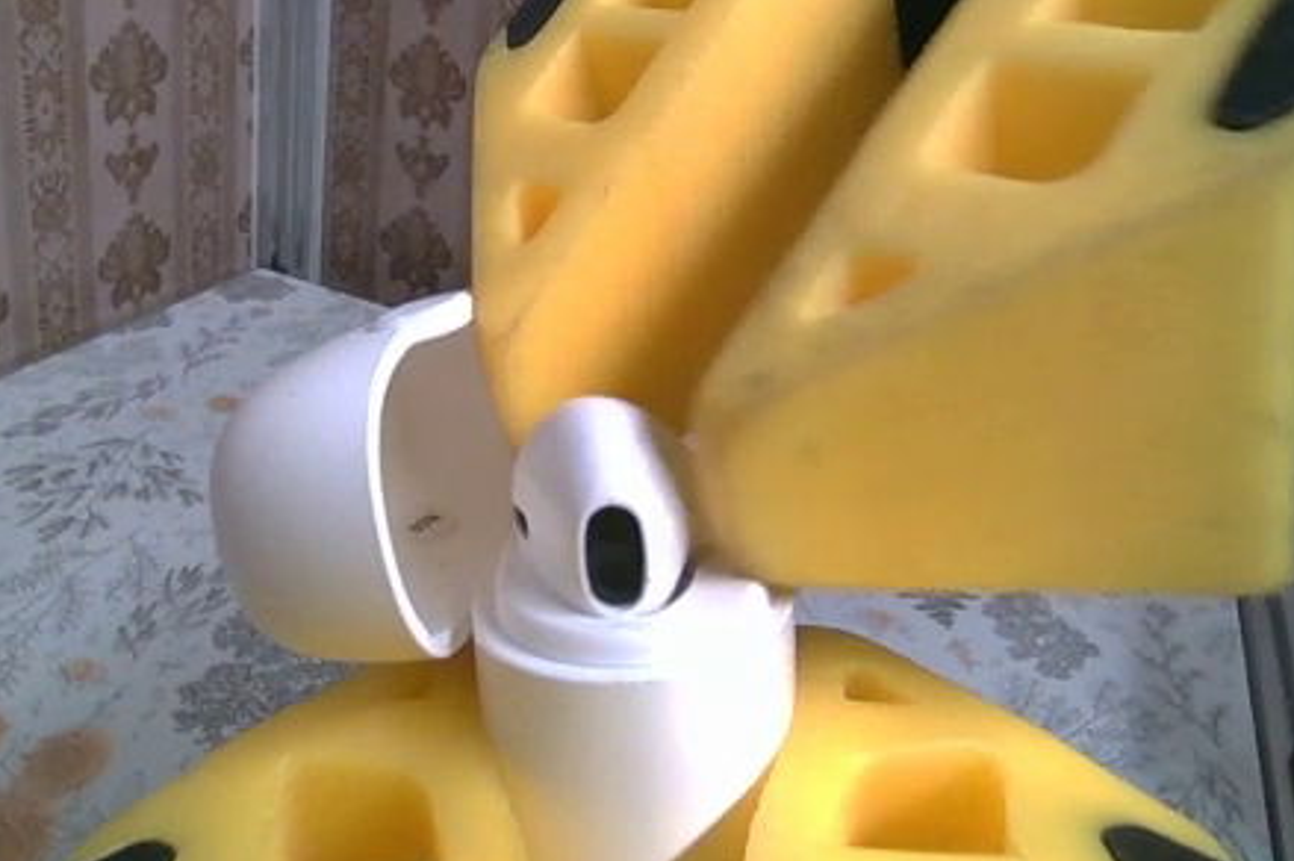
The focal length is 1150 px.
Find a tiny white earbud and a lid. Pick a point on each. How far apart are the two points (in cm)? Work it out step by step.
Tiny white earbud: at (599, 508), depth ≈ 6.7 cm
Lid: at (364, 470), depth ≈ 6.6 cm
Gap in the image plane ≈ 1.4 cm
Depth gap = 6.7 - 6.6 = 0.1 cm
Straight-line distance = √(gap in the image plane² + depth gap²) = √(1.4² + 0.1²) = 1.4 cm
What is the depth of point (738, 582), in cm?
7.1
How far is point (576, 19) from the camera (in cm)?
10.3
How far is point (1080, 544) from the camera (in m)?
0.070
